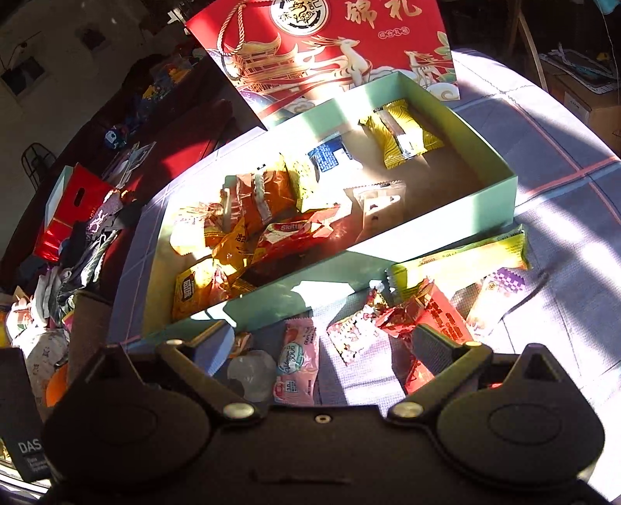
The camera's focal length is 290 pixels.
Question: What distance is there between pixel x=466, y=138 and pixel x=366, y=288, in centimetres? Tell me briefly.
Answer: Straight-line distance, pixel x=466, y=138 to pixel x=366, y=288: 16.9 centimetres.

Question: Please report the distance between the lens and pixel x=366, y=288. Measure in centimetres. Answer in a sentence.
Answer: From the lens, pixel x=366, y=288 is about 24.5 centimetres away.

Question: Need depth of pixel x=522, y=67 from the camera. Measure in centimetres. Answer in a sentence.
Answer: In this image, the depth of pixel x=522, y=67 is roughly 59.3 centimetres.

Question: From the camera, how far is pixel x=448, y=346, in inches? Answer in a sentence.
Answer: Seen from the camera, pixel x=448, y=346 lies at a depth of 3.6 inches.

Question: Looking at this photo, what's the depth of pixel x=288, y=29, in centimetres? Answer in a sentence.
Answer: From the viewpoint of this photo, pixel x=288, y=29 is 28.6 centimetres away.

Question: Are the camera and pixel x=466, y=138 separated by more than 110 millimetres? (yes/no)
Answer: yes

